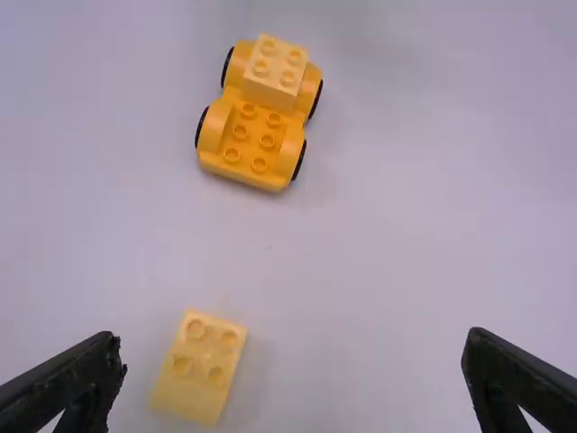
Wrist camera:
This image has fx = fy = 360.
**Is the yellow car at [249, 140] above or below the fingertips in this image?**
above

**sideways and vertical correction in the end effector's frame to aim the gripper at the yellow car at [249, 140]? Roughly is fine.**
1 in left, then 1 in up

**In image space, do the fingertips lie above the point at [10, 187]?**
no

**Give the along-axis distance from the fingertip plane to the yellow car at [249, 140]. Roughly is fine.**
~5 in

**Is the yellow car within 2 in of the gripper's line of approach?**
yes

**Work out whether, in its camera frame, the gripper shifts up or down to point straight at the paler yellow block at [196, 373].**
down

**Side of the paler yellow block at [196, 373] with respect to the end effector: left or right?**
left

